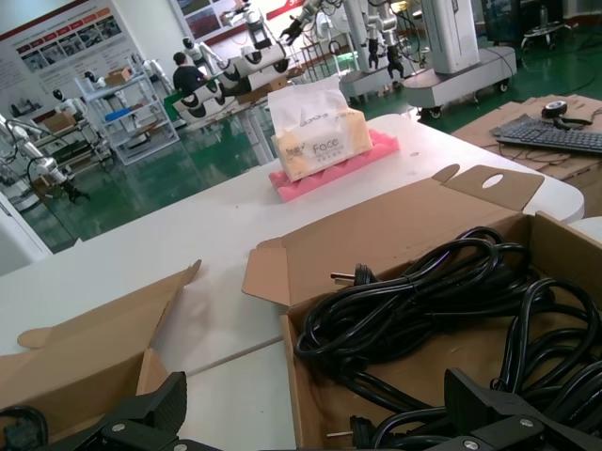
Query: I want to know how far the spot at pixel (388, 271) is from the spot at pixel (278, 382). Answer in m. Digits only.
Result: 0.145
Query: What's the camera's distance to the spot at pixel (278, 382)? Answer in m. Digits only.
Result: 0.342
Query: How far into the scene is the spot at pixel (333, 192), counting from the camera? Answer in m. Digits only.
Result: 0.624
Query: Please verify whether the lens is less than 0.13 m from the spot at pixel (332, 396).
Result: no
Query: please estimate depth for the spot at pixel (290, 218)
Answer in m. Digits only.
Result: 0.600
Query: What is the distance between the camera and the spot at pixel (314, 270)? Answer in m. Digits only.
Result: 0.399
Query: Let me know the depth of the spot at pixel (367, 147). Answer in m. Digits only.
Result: 0.642
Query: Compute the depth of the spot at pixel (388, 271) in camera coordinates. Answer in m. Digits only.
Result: 0.342
